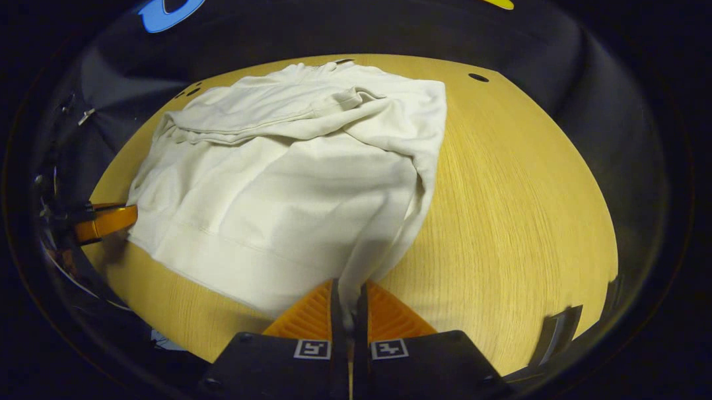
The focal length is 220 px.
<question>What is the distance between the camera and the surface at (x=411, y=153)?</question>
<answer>0.090 m.</answer>
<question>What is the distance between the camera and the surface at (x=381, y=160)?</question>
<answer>0.092 m.</answer>
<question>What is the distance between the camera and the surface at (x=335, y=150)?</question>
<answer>0.095 m.</answer>
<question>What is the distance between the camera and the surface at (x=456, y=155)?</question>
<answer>0.095 m.</answer>
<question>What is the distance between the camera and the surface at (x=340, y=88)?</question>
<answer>0.130 m.</answer>
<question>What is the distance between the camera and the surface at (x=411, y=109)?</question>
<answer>0.110 m.</answer>
